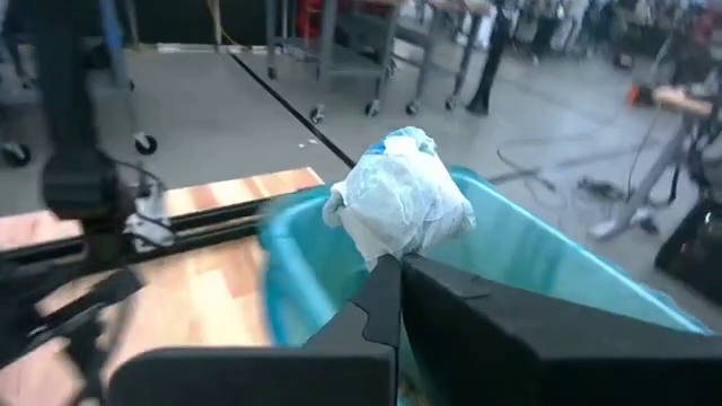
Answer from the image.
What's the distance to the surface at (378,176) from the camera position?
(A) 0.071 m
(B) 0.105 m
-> B
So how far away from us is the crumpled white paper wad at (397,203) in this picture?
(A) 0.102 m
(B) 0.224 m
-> A
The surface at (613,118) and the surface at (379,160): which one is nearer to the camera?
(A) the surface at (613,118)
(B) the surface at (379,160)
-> B
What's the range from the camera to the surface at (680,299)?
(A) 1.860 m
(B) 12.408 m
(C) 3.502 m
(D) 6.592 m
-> A
